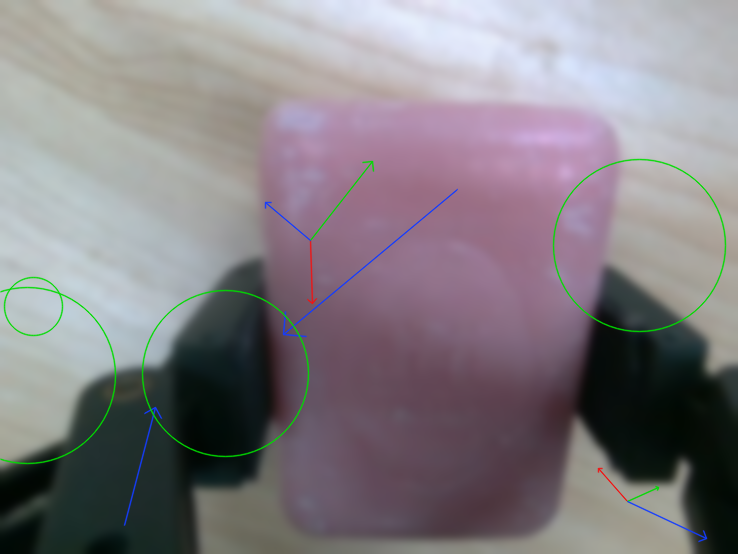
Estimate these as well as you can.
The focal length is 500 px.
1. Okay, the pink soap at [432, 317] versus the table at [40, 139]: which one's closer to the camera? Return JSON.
{"result": "pink soap"}
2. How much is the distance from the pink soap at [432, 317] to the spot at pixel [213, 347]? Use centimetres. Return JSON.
{"result_cm": 2.9}
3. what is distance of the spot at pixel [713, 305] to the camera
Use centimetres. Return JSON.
{"result_cm": 11.1}
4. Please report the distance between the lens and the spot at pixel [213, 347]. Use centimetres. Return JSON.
{"result_cm": 6.5}
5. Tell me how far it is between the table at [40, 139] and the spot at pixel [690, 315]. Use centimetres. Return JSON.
{"result_cm": 14.4}
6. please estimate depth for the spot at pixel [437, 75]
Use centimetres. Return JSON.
{"result_cm": 9.6}
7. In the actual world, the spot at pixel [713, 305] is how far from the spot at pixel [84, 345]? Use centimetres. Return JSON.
{"result_cm": 14.3}
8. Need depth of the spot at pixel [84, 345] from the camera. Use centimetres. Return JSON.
{"result_cm": 11.4}
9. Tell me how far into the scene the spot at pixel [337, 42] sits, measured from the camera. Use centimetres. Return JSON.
{"result_cm": 9.4}
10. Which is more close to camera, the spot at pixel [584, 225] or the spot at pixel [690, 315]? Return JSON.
{"result": "spot at pixel [584, 225]"}
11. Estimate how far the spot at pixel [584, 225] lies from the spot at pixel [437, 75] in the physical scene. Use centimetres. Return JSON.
{"result_cm": 5.0}
